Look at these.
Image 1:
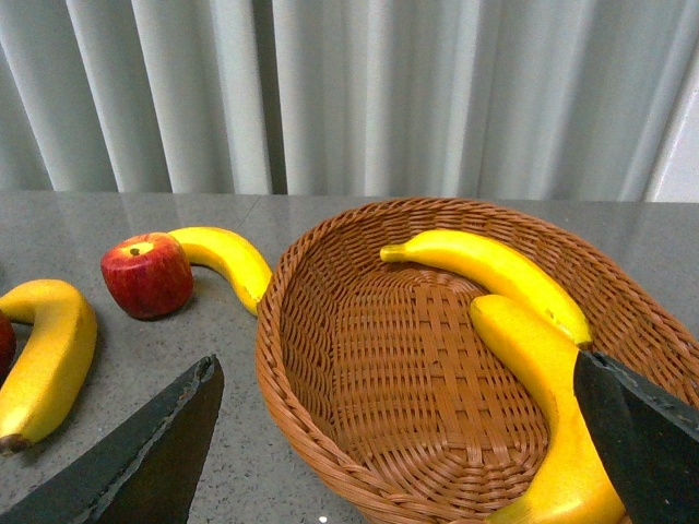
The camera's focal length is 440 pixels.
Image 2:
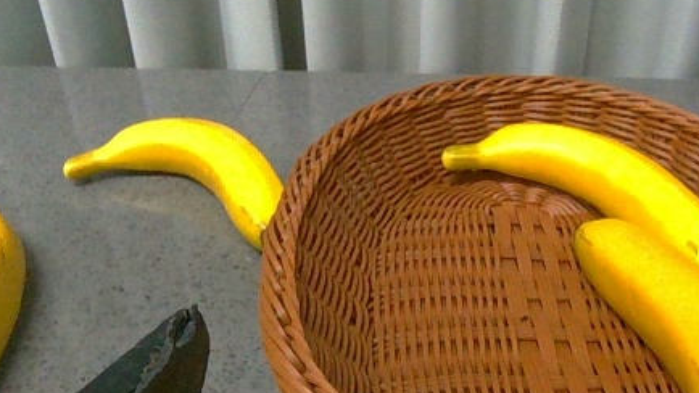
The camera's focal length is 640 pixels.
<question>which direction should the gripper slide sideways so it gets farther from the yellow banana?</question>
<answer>Left.</answer>
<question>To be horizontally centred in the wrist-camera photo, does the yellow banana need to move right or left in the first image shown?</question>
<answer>Right.</answer>
